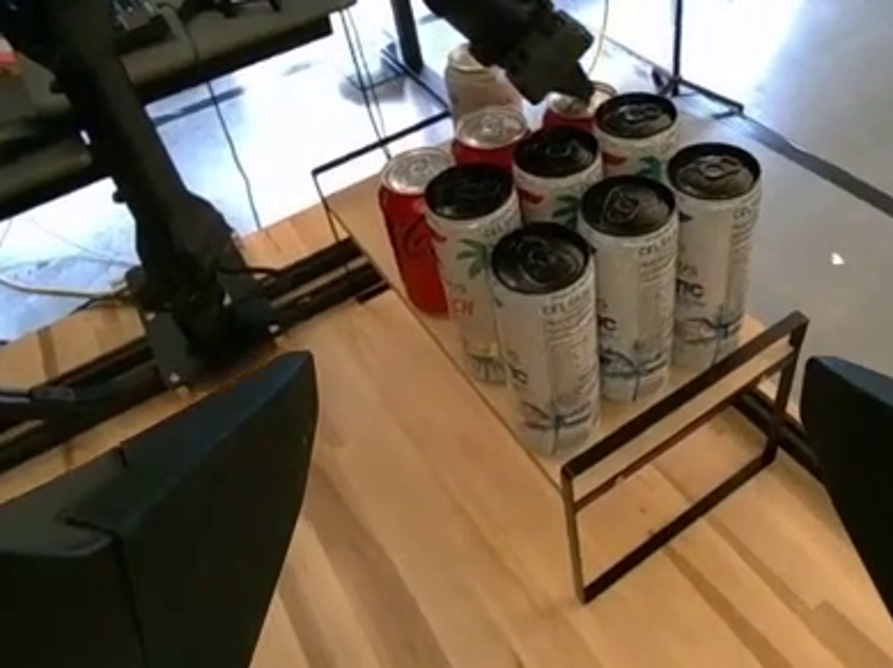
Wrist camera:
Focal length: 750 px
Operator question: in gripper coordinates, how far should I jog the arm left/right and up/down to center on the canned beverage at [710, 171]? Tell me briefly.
Go 108 millimetres right and 53 millimetres down.
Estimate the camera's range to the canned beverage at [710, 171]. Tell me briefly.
442 millimetres or so.
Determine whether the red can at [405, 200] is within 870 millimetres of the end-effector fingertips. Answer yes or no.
Yes.
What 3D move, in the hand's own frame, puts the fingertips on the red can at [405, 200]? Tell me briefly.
It's 84 millimetres left, 93 millimetres down and 409 millimetres forward.
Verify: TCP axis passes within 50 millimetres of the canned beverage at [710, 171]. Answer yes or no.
No.
